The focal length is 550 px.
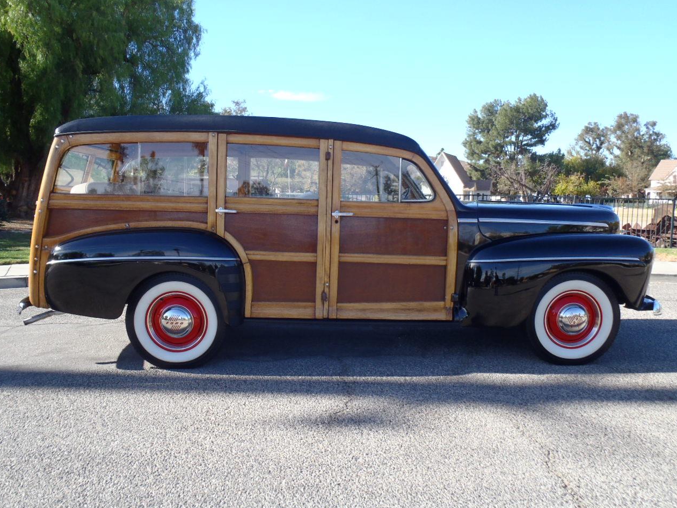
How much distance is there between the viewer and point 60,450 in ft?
10.2

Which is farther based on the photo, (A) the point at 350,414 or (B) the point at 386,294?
(B) the point at 386,294

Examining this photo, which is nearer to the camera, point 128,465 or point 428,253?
point 128,465

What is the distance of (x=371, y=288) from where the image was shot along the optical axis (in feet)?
15.2

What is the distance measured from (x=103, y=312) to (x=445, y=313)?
2.83 meters

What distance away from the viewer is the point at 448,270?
4.64m

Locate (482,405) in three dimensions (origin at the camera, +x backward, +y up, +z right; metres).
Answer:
(-3.74, -1.03, 0.98)

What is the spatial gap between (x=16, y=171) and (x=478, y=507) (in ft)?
68.5

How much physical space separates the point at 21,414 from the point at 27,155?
679 inches

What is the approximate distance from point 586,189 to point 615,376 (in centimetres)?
3801

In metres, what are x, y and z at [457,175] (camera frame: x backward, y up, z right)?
(-56.10, 7.98, 12.11)

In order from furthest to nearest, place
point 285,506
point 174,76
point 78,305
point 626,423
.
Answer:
point 174,76 > point 78,305 > point 626,423 > point 285,506

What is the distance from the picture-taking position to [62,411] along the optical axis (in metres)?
3.65

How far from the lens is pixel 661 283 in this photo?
916cm

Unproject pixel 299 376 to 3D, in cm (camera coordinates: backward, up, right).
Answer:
(-432, -96, -31)

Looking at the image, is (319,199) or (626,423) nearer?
(626,423)

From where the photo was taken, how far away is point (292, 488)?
2734mm

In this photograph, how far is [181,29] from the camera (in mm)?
21036

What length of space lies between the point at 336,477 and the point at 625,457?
161 centimetres

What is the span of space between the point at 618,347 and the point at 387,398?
102 inches

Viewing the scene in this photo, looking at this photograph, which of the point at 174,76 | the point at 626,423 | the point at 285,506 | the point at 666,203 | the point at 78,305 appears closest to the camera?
the point at 285,506

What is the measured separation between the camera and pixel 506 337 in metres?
5.41

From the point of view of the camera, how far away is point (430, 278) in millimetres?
4650
